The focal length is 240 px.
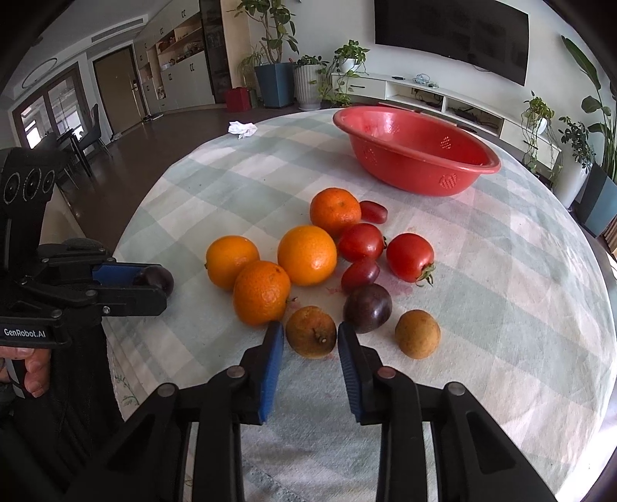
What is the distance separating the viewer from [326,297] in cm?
15.4

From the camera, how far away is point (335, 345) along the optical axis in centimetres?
12.1

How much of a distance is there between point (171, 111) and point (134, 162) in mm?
2558

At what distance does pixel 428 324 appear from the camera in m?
0.113

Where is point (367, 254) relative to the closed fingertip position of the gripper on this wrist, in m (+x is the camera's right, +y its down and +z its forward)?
(0.037, -0.046, 0.021)

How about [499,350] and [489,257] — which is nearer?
[499,350]

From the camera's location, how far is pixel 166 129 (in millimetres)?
2384

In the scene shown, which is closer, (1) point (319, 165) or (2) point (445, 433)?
(2) point (445, 433)

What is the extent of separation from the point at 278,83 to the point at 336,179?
2460 millimetres

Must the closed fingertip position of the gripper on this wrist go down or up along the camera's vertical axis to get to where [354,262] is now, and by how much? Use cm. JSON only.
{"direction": "up", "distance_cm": 4.1}

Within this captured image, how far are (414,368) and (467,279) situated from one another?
8.7cm

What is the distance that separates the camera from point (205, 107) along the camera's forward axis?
277.6 cm

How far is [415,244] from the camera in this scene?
0.144 meters

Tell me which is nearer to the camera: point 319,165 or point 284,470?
point 284,470

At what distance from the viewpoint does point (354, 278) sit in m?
0.141

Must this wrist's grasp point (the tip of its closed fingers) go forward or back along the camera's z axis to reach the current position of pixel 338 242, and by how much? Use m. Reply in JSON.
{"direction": "forward", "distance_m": 0.034}

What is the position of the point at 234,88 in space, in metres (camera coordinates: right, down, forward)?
(-0.954, -2.295, 2.264)

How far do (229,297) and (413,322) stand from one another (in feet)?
0.387

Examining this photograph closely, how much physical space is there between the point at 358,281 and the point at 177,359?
12.3cm

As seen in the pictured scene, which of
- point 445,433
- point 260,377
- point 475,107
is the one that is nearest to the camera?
point 445,433

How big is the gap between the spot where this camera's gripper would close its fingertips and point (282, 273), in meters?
0.037

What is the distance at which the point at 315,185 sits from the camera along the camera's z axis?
9.32 inches

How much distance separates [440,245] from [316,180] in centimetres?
14.3

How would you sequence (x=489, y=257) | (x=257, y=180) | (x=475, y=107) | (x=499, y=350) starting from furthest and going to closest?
(x=475, y=107), (x=257, y=180), (x=489, y=257), (x=499, y=350)

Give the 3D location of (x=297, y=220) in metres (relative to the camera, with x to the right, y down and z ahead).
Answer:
(-0.010, -0.042, 0.204)

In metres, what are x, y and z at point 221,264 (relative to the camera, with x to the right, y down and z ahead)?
(-0.053, -0.002, 0.137)

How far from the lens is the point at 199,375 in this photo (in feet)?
0.387
